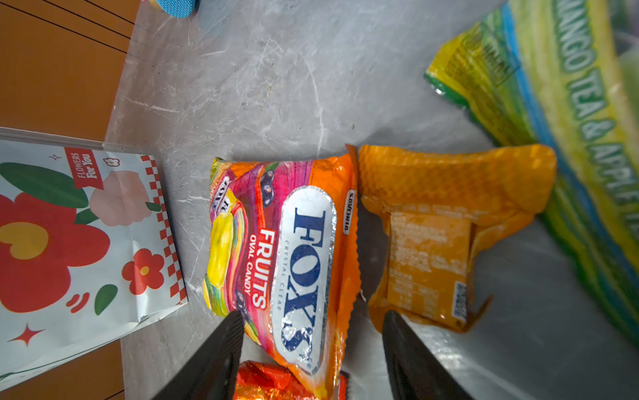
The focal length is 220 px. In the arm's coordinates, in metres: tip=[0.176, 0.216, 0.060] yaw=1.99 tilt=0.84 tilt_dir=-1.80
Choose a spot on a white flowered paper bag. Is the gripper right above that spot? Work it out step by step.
White flowered paper bag: pixel (92, 281)
Spot straight below the gripper: (344, 299)
Offset right in the image ≈ -0.240 m
Offset up in the image ≈ -0.028 m, after correcting for the viewing angle (in raw pixels, the point is above the landing spot)
Image right, in the arm's axes = (cos(yaw), sin(yaw)) = (cos(1.99), sin(1.99)) = (-0.407, 0.913)
Image up, in the arm's axes = (-sin(yaw), cos(yaw)) = (-0.913, -0.407)
Move = offset right · image right + offset up · image up = -0.240 · (-0.407, 0.913) + (-0.028) · (-0.913, -0.407) = (0.123, -0.208) m
Target = tip + move = (0.176, 0.216) + (0.123, -0.208) = (0.299, 0.008) m
Distance to move = √(0.123² + (-0.208)²) = 0.242 m
Lined up (within 0.02 m)? 0.242 ≥ 0.02, so no
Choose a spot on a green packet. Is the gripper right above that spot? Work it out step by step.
Green packet: pixel (540, 71)
Spot straight below the gripper: (344, 299)
Offset right in the image ≈ 0.071 m
Offset up in the image ≈ 0.086 m
Image right, in the arm's axes = (cos(yaw), sin(yaw)) = (cos(1.99), sin(1.99)) = (-0.407, 0.913)
Image up, in the arm's axes = (-sin(yaw), cos(yaw)) = (-0.913, -0.407)
Move = offset right · image right + offset up · image up = 0.071 · (-0.407, 0.913) + 0.086 · (-0.913, -0.407) = (-0.107, 0.030) m
Target = tip + move = (0.176, 0.216) + (-0.107, 0.030) = (0.069, 0.246) m
Distance to move = √((-0.107)² + 0.030²) = 0.111 m
Lined up (within 0.02 m)? 0.111 ≥ 0.02, so no
